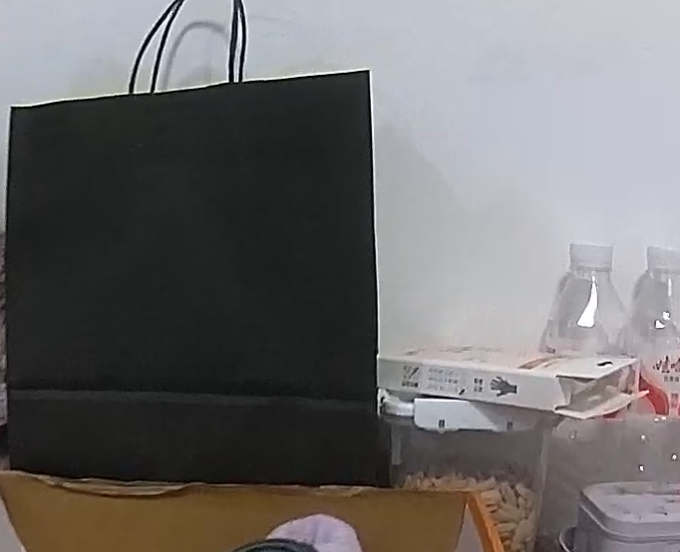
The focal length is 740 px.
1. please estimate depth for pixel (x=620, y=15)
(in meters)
0.540 meters.
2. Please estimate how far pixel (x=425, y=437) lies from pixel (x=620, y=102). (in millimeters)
306 millimeters.
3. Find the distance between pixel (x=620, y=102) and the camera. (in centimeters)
54.3 centimeters.
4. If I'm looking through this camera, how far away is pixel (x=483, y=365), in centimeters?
43.7 centimeters.
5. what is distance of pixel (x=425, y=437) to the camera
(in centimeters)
45.8 centimeters.
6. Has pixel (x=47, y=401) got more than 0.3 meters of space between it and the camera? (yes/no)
Yes.
